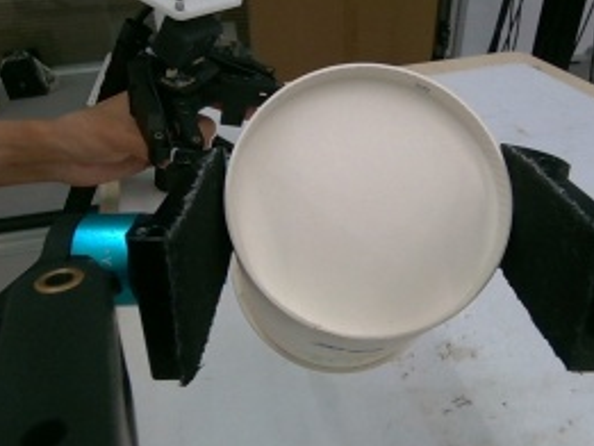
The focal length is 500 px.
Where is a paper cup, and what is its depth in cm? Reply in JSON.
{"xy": [367, 185], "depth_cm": 10.2}
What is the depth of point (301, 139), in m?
0.103
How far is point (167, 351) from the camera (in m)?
0.082
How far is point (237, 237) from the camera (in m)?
0.096
